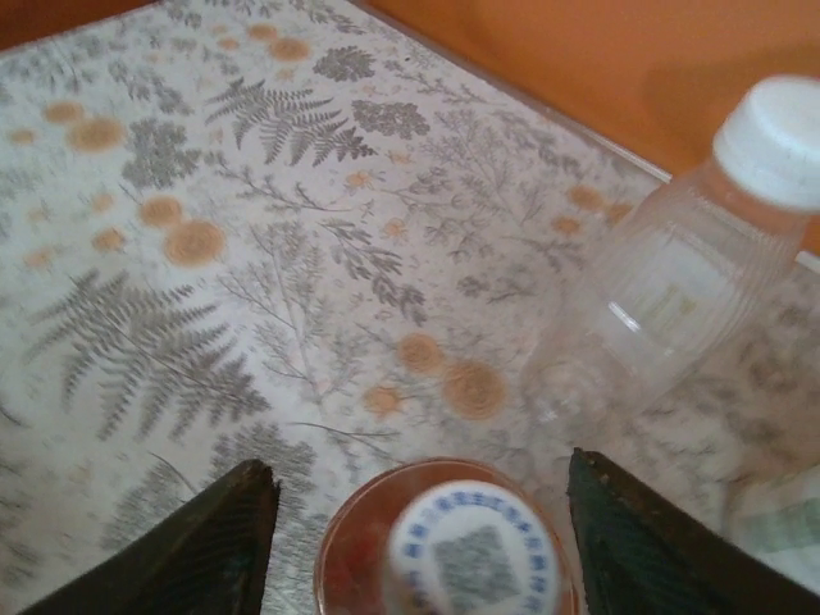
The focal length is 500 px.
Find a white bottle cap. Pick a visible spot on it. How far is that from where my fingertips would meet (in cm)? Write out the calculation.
Where the fingertips would meet: pixel (422, 479), depth ≈ 9.6 cm
White bottle cap: pixel (766, 144), depth ≈ 13.5 cm
Forward = object depth - fingertip depth = 13.5 - 9.6 = 3.9 cm
Right of the fingertips ≈ 9.5 cm
Down from the fingertips ≈ -7.8 cm
Total distance = √(forward² + right² + down²) = √(3.9² + 9.5² + (-7.8)²) = 12.9 cm
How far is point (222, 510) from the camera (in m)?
0.073
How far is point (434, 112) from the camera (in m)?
0.452
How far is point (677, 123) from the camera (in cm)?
43.2
